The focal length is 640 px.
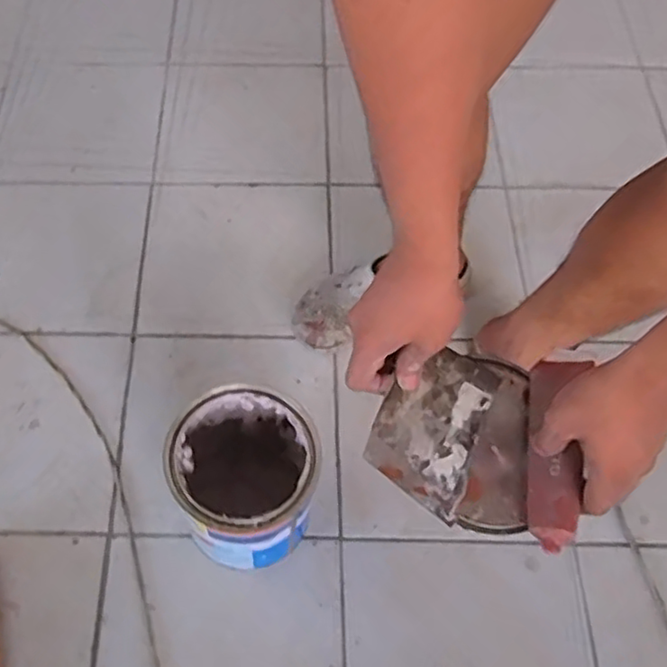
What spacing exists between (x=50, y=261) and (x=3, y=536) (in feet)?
1.49

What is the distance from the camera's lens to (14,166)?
1.13 metres

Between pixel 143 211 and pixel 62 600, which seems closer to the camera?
pixel 62 600

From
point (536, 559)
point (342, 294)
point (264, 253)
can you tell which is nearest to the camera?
point (536, 559)

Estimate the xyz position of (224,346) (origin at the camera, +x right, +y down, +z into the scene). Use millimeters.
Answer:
(-168, 21, 978)

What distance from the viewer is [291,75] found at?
51.17 inches

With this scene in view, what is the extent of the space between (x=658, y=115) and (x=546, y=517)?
3.254ft

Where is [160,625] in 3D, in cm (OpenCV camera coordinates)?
(-21.4, 36.3, 75.5)

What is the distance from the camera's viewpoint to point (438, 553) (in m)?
0.84

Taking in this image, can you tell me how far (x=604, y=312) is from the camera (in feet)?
2.44

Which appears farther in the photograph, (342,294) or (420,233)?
(342,294)

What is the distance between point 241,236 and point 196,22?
22.38 inches

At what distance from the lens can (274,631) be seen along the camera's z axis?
77.4cm

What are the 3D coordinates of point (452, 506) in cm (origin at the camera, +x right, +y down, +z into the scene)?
(9.7, 14.3, 53.2)

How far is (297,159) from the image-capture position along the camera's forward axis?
1185 mm

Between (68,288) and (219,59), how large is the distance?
59.8 centimetres

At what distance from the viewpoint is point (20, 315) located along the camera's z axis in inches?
38.21

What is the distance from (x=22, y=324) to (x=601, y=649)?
924mm

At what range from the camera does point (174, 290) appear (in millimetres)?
1020

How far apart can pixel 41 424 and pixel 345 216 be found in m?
0.59

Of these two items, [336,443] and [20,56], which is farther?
[20,56]

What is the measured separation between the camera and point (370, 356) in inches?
19.64

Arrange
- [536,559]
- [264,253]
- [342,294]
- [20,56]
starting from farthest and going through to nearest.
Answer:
[20,56]
[264,253]
[342,294]
[536,559]
